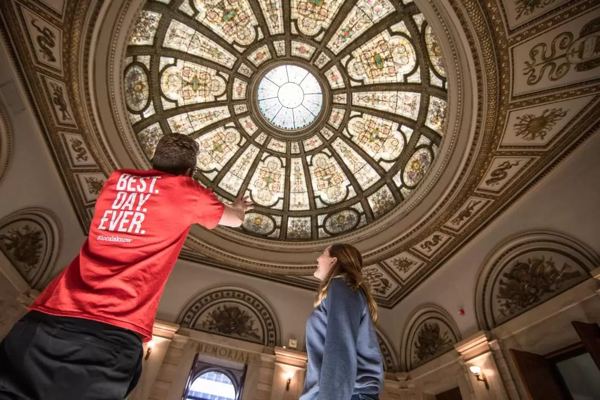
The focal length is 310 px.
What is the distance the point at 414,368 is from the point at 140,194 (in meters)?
11.4

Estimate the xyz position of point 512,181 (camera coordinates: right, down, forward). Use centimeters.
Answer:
(533, -45, 789)

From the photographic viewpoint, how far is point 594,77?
598 cm

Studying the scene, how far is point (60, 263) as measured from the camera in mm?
8688

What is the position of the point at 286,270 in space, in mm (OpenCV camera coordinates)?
(-493, 2564, 11391)

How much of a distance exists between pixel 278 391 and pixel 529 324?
271 inches

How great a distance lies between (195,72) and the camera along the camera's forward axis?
10133mm

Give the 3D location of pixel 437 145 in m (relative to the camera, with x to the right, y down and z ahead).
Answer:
(3.95, -1.56, 9.05)

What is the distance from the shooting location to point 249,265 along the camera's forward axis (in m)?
11.3

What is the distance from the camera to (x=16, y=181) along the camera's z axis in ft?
23.0

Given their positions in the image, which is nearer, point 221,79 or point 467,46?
point 467,46

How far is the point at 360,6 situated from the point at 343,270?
878 cm

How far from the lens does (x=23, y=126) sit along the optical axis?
6.83 m

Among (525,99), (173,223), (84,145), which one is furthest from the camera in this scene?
(84,145)

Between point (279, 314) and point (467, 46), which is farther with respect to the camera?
point (279, 314)

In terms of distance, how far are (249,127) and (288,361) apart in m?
8.14

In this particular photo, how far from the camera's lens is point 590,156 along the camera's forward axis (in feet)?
21.8

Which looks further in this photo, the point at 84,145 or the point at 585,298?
the point at 84,145

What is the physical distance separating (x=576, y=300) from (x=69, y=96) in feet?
38.2

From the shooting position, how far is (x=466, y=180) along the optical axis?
813 centimetres

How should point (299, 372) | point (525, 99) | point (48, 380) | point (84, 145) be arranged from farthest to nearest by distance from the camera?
point (299, 372) > point (84, 145) > point (525, 99) > point (48, 380)

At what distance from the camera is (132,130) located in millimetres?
8781

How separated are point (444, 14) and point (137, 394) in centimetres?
1154
